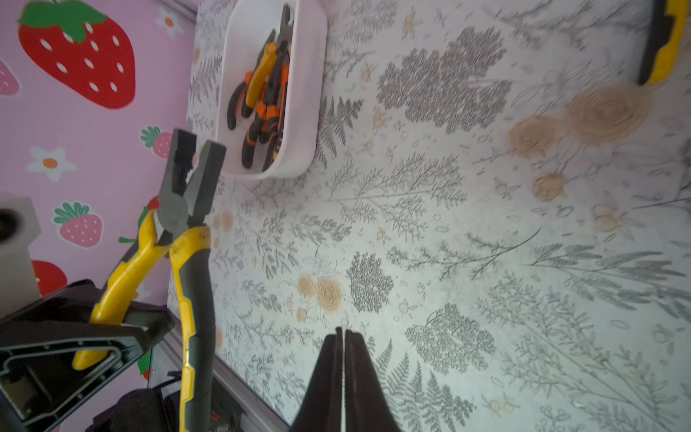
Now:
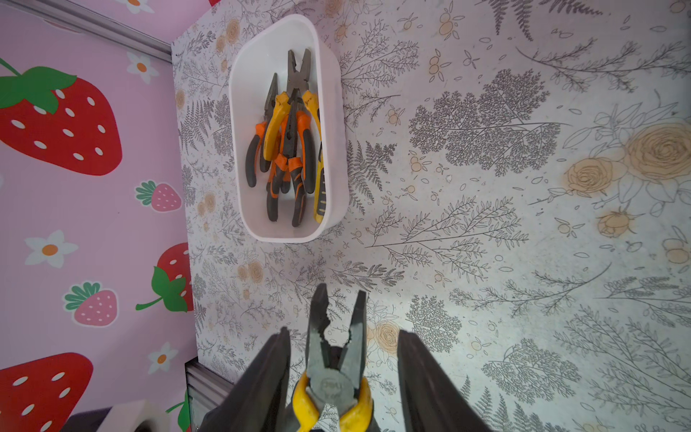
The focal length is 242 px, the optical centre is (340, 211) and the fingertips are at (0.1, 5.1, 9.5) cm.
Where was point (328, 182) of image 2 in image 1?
[286, 122]
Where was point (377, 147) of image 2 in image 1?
[347, 102]
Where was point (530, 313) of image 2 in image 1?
[458, 276]
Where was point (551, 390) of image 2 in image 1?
[466, 360]
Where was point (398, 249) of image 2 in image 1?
[350, 204]
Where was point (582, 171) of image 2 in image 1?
[526, 130]
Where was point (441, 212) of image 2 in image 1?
[392, 168]
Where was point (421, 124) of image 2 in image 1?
[388, 81]
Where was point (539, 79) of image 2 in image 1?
[498, 36]
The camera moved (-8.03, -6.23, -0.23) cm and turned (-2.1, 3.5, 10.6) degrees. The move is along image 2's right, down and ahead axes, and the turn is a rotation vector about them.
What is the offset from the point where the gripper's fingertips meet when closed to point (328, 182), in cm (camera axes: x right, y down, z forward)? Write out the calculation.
Same point in image 1: (286, 122)
Lens distortion: small
Without the rotation = (286, 122) rotated by (2.1, -3.5, -10.6) degrees = (253, 123)
Shift in x = 253 − 328 = -75 px
Pixels from centre = 253 − 340 = -87 px
Depth = (focal length × move right − pixels from centre × move ahead) ÷ shift = (242 × (-8.03) − (-87) × (-0.23)) ÷ (-75) = (-1943.26 − 20.01) ÷ (-75) = -1963.27 ÷ (-75) = 26.2 cm
Right of the camera ≈ -1.3 cm
Down from the camera ≈ -2.9 cm
From the fingertips = (right, down, depth) − fingertips = (-1.3, -2.9, 26.2) − (0.1, 5.1, 9.5) = (-1.4, -8.0, 16.7) cm
Between the fingers? no
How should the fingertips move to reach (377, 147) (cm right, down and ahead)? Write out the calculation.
Same point in image 1: (347, 102)
Lens distortion: small
Without the rotation = (347, 102) rotated by (2.1, -3.5, -10.6) degrees = (311, 93)
Shift in x = 311 − 377 = -66 px
Pixels from centre = 311 − 340 = -29 px
Depth = (focal length × move right − pixels from centre × move ahead) ÷ shift = (242 × (-8.03) − (-29) × (-0.23)) ÷ (-66) = (-1943.26 − 6.67) ÷ (-66) = -1949.93 ÷ (-66) = 29.5 cm
Right of the camera ≈ 4.5 cm
Down from the camera ≈ -7.3 cm
From the fingertips = (right, down, depth) − fingertips = (4.5, -7.3, 29.5) − (0.1, 5.1, 9.5) = (4.4, -12.4, 20.0) cm
Between the fingers? no
